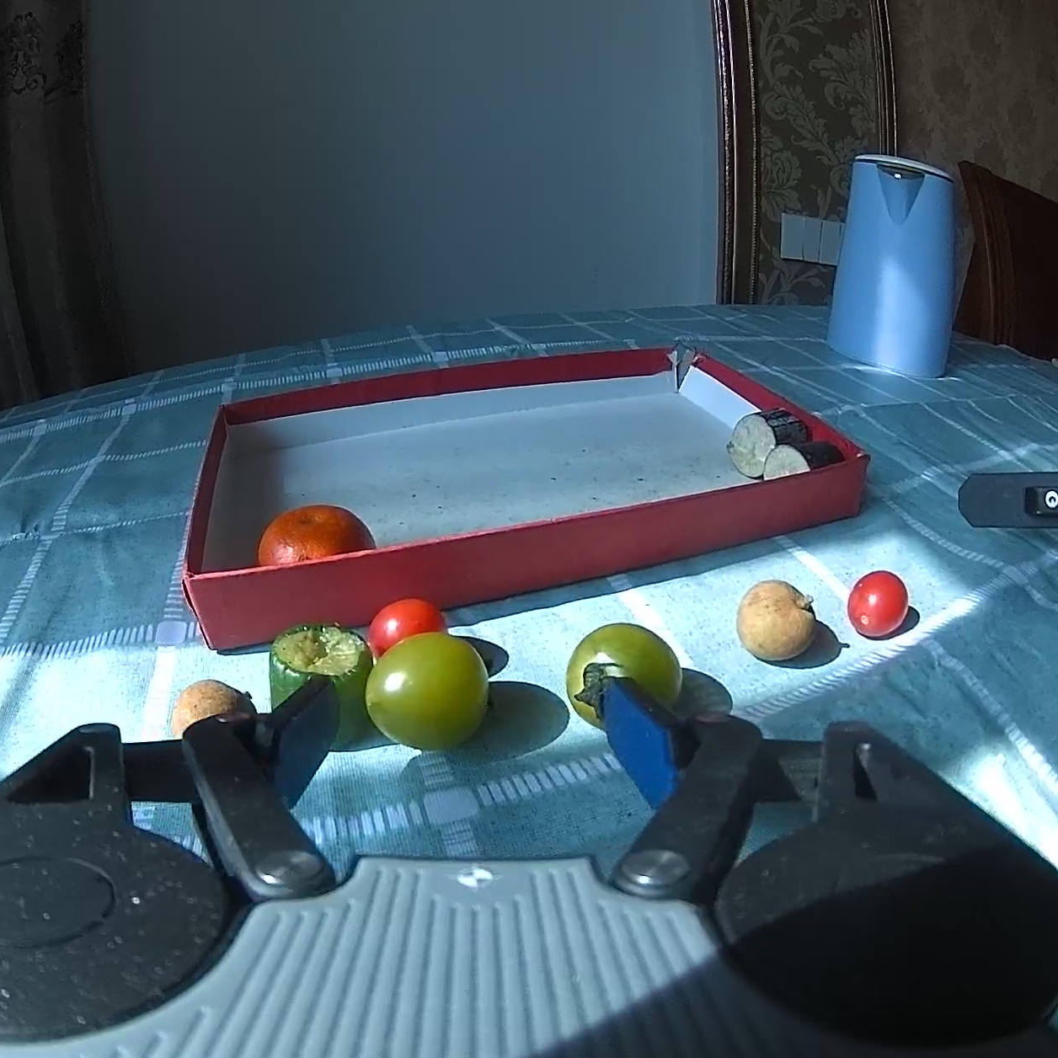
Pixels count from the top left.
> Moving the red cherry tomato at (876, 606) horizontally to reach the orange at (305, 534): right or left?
left
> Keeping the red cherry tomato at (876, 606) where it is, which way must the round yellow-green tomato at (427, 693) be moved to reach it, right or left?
right
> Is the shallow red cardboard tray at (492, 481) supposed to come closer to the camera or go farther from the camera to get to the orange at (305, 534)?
closer
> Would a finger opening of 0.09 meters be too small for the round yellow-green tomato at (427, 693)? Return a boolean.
false
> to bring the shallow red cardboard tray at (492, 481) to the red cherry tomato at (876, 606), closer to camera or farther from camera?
closer
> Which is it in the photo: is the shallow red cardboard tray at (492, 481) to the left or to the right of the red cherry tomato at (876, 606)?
left
